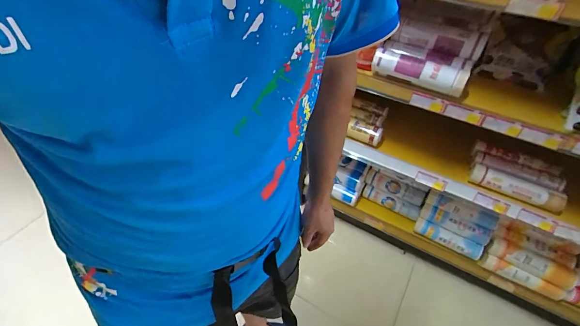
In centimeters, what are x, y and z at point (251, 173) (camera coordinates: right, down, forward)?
(-3.5, 1.0, 27.5)

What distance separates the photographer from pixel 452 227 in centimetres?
117.6

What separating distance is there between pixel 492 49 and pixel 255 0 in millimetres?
922

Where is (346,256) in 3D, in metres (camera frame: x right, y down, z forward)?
(0.240, 0.399, 1.273)

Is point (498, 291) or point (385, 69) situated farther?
point (498, 291)

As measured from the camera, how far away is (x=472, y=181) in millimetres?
975

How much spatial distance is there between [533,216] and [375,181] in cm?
54.5

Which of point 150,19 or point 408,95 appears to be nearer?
point 150,19

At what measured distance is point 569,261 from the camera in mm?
1033

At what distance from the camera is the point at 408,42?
853 millimetres

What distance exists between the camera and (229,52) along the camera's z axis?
198 mm

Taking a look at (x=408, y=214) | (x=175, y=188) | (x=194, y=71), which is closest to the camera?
(x=194, y=71)

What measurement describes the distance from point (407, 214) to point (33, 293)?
5.070ft

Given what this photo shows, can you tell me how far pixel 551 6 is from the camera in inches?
23.11

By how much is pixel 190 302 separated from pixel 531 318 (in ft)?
4.563

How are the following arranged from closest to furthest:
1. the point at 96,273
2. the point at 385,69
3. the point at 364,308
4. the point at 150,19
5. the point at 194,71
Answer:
the point at 150,19 → the point at 194,71 → the point at 96,273 → the point at 385,69 → the point at 364,308

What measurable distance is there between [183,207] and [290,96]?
0.131 metres

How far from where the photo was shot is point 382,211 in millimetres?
1325

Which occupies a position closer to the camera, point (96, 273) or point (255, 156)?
point (255, 156)

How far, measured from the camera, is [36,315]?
3.737 feet

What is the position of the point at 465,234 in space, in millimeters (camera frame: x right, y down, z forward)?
(681, 278, 1164)

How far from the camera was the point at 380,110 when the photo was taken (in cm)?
108.3

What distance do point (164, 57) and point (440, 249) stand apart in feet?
4.261
